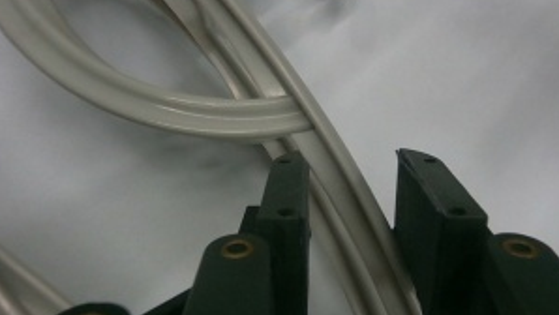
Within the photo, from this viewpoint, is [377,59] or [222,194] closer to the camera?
[222,194]

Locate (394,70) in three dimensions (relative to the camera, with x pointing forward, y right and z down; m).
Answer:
(0.188, 0.055, -0.041)

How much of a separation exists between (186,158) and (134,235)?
0.032 m

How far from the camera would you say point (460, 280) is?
0.250ft

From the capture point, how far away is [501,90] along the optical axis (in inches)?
7.87

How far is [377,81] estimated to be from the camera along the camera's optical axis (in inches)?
7.27

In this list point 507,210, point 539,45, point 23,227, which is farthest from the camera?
point 539,45

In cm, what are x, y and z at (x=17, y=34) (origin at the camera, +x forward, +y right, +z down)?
(9.9, -5.9, -2.8)

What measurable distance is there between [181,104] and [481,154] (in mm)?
143

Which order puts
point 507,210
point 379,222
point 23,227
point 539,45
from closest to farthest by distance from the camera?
point 379,222, point 23,227, point 507,210, point 539,45

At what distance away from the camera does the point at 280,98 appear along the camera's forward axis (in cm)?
11.3

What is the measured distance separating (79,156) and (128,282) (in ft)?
0.152

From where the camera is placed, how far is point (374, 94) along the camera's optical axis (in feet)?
0.598

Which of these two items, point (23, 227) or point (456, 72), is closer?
point (23, 227)

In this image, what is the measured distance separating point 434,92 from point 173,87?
119 millimetres

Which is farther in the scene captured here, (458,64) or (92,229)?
(458,64)

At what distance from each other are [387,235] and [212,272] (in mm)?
55

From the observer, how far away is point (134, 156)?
0.499 feet

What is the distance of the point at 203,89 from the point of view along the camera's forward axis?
0.165 metres

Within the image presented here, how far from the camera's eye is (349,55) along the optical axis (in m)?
0.185

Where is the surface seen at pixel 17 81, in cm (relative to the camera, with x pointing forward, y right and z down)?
(15.0, -9.0, -2.6)

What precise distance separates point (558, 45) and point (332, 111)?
0.494ft

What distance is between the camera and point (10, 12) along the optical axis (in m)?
0.099
